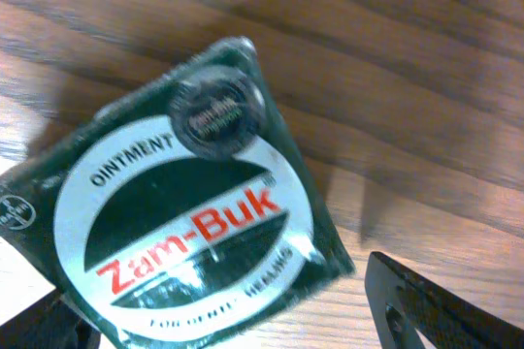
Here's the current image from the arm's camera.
Query: Compared with the jaws, is the dark green Zam-Buk ointment pack on the left or the right?
Result: Left.
